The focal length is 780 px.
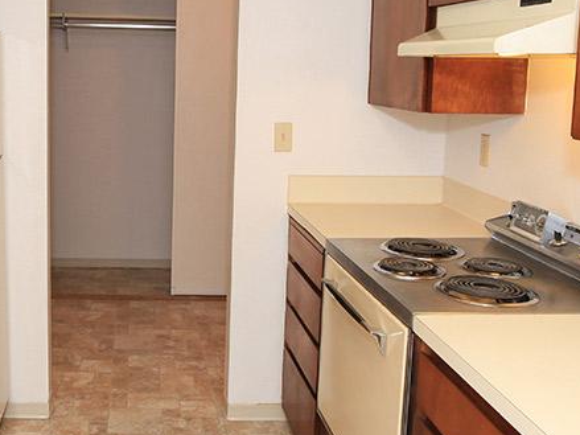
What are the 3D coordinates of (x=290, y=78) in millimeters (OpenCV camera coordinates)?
(-13, -554, 3115)

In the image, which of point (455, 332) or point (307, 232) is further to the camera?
point (307, 232)

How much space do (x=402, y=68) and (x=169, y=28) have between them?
273 cm

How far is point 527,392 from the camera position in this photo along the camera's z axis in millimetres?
1464

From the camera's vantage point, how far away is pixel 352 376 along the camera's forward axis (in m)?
2.31

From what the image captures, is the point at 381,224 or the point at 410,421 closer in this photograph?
the point at 410,421

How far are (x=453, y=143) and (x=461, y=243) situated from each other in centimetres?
69

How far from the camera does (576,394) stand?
4.82 ft

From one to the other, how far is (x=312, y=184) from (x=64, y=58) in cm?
268

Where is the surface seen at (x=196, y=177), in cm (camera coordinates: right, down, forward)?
(-61, -25, 487)

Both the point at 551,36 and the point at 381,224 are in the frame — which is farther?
the point at 381,224

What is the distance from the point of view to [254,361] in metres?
3.33

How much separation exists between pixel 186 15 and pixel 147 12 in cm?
64

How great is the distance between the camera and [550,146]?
8.23 feet

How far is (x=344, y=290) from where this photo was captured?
2.35 metres

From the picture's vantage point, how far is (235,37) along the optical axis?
10.2 ft

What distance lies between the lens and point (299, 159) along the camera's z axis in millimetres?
3175

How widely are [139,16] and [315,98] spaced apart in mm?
2423

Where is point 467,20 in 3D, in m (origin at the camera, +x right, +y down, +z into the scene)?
(0.50, -0.57, 2.34)

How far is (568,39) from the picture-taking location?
71.5 inches

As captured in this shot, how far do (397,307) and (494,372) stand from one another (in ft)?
1.41
